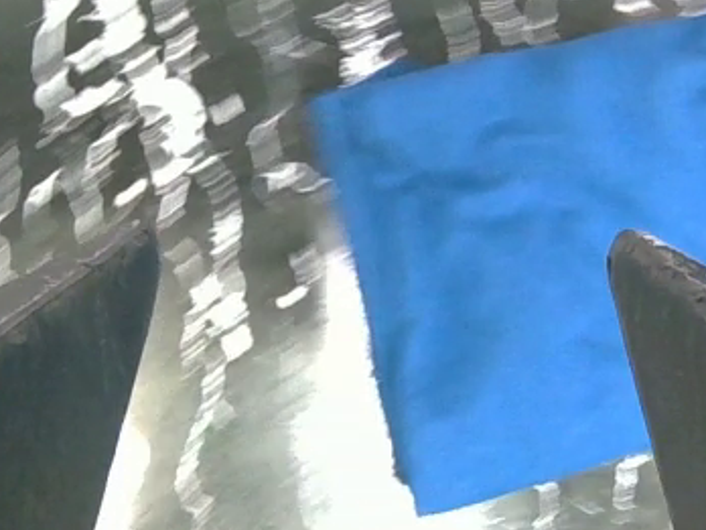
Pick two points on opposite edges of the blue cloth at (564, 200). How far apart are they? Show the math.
Actual span ≈ 20.2 cm
Endpoints: (528, 49), (625, 454)
Apparent span = sqrt((625 - 528)^2 + (454 - 49)^2) = 416 px
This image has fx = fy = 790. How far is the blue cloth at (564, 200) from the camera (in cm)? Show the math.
Depth = focal length * actual span / apparent span = 790 * 20.2 / 416 = 38.4 cm
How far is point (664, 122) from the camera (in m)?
0.39
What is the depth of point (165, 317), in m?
0.36
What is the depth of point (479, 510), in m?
0.38
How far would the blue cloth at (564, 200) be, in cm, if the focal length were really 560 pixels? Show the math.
Depth = focal length * actual span / apparent span = 560 * 20.2 / 416 = 27.2 cm
